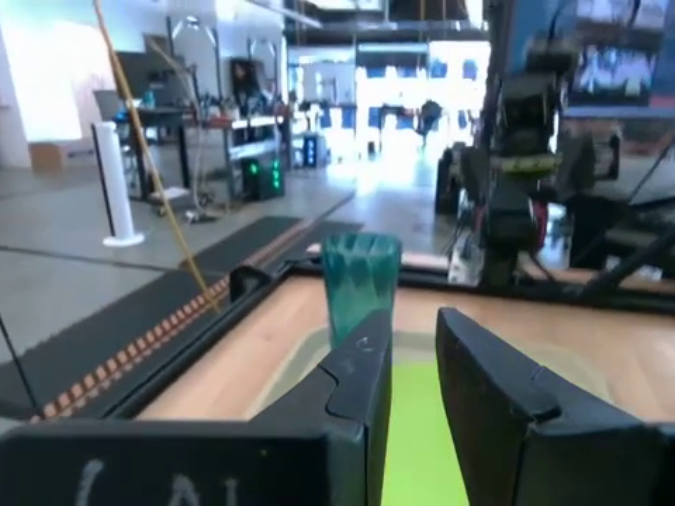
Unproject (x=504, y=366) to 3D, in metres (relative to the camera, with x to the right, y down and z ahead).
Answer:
(0.027, 0.019, 0.072)

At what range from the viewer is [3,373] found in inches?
80.66

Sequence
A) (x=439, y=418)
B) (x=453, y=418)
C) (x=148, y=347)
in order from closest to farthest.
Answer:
(x=453, y=418) → (x=439, y=418) → (x=148, y=347)

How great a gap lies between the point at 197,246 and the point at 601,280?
323.3 centimetres

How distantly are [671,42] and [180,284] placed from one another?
2.665 meters

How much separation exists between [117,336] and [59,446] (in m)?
2.522

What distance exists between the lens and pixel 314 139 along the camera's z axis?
18.314 ft

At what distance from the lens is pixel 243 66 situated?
16.790ft

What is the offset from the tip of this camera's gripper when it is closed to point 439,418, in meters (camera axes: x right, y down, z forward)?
(0.085, 0.147, 0.341)

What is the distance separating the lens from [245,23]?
535.2 centimetres

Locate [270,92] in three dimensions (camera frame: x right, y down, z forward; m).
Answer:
(-0.774, -1.894, 5.423)

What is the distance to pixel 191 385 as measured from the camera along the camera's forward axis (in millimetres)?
521

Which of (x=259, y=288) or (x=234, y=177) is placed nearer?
(x=259, y=288)

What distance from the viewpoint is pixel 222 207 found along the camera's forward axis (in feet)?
15.227

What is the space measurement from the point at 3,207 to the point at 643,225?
5430 millimetres

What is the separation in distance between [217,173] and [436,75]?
2.724 metres

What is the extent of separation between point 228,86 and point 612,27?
15.583 ft

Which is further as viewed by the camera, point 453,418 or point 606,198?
point 606,198

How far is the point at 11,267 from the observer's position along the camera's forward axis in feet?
10.443

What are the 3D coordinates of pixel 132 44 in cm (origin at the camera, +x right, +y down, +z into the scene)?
(-227.7, -233.7, 524.3)

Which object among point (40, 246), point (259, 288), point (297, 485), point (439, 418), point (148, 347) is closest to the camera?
point (297, 485)

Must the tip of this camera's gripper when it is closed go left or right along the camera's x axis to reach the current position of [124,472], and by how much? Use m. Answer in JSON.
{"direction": "left", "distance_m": 0.035}

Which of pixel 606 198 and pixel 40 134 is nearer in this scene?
pixel 606 198

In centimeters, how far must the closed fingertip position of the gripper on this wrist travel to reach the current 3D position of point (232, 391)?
44.5

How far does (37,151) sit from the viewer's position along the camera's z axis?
560.7 cm

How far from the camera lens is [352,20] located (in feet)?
17.911

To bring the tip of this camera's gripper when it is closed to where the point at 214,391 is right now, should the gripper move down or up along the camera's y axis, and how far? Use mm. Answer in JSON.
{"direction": "down", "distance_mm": 133}
